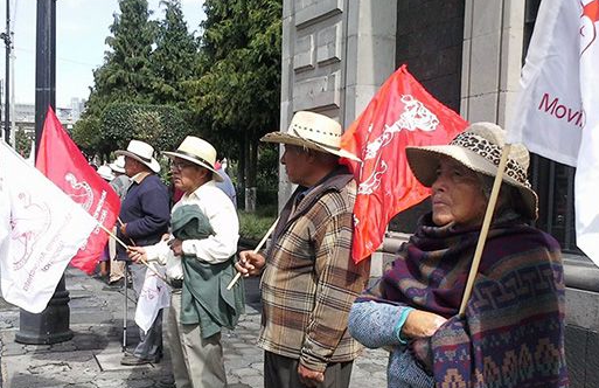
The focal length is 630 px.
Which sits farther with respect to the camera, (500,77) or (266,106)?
(266,106)

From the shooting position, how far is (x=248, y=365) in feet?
19.3

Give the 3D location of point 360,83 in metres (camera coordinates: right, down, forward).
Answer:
(0.69, -1.24, 7.07)

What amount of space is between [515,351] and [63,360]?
519cm

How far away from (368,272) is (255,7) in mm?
16528

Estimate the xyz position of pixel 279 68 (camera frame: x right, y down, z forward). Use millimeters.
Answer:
(-531, -3371, 16891)

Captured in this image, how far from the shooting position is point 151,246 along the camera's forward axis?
215 inches

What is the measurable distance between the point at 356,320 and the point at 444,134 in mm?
1677

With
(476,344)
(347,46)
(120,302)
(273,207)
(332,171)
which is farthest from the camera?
(273,207)

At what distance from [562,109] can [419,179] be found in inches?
25.9

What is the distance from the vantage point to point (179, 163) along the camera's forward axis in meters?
4.27

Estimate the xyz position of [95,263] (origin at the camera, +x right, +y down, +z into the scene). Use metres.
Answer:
(-1.74, 0.59, 5.37)

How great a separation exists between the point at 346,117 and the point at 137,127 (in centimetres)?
2533

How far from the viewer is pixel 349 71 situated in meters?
7.22

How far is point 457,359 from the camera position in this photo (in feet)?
5.71

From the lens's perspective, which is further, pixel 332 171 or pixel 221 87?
pixel 221 87

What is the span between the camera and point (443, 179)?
6.72 feet

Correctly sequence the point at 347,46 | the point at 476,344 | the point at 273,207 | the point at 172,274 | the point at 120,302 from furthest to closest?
the point at 273,207 > the point at 120,302 > the point at 347,46 > the point at 172,274 > the point at 476,344

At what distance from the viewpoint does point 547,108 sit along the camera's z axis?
5.62ft

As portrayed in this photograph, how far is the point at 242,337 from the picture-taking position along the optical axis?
6906mm

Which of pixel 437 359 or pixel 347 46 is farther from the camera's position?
pixel 347 46

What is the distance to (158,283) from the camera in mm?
5338

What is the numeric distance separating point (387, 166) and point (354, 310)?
142 centimetres
